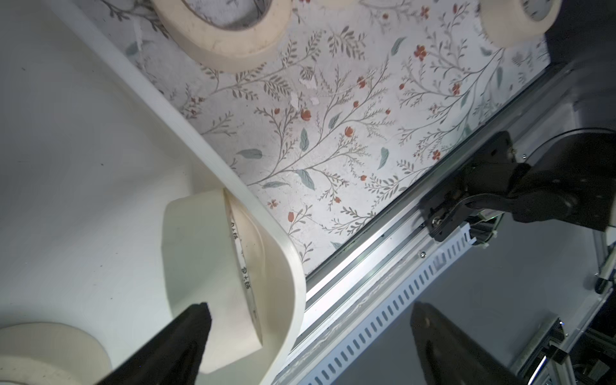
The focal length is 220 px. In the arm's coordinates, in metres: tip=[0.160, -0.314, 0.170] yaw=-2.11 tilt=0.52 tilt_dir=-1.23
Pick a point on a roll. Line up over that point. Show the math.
Roll: pixel (514, 20)
Spot straight below the gripper: (275, 259)
Gap right in the picture ≈ 0.342 m
Gap up in the picture ≈ 0.256 m
Picture right, in the arm's axes = (cos(yaw), sin(yaw)) = (cos(-2.11), sin(-2.11)) = (-0.513, -0.858)
Picture up, in the arm's axes = (-sin(yaw), cos(yaw)) = (0.858, -0.513)
Move = gap right * picture right + gap up * picture up = 0.342 * (-0.513, -0.858) + 0.256 * (0.858, -0.513) = (0.044, -0.425) m
Goal = tip + move = (0.160, -0.314) + (0.044, -0.425) = (0.204, -0.739) m
Length of the move = sqrt(0.044^2 + (-0.425)^2) = 0.427 m
Lined up before the move (within 0.02 m)? 0.427 >= 0.02, so no
